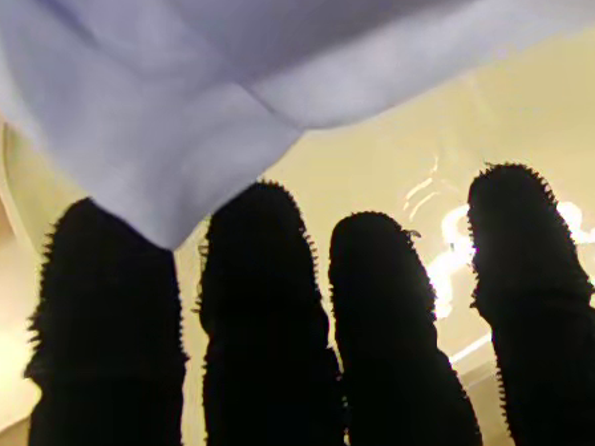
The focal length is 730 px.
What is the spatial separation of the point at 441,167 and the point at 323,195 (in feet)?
0.160

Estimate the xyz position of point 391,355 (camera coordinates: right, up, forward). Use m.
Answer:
(0.015, -0.020, 0.109)

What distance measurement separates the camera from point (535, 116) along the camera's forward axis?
288 mm

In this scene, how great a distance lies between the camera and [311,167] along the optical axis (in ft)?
0.922

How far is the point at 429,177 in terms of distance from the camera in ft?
0.942

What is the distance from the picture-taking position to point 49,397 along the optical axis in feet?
0.345

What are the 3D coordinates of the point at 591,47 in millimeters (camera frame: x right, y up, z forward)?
(122, 73, 285)

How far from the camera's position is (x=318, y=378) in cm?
10.5

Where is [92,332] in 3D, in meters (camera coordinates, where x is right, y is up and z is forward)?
(-0.027, -0.015, 0.108)

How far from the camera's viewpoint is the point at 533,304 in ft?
0.344

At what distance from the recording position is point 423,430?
10.2cm

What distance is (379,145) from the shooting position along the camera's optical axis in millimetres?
283

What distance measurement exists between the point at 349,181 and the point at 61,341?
18.6 cm

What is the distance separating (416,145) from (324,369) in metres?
0.192

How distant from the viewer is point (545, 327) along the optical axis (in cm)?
10.3
